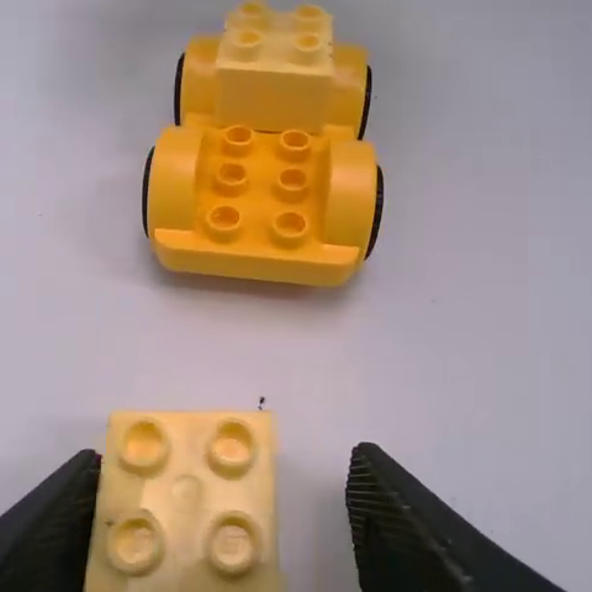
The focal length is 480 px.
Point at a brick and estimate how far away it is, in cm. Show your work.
Position in the image: (185, 506)
Edge pixels: (96, 501), (276, 501)
Size in the image = 276 - 96 = 180 px
Actual size ≈ 3.2 cm
Distance = focal length · actual size / size in the image = 480 · 3.2 / 180 = 8.5 cm
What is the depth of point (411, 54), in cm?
20.6
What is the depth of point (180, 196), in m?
0.12
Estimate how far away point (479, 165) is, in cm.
16.7
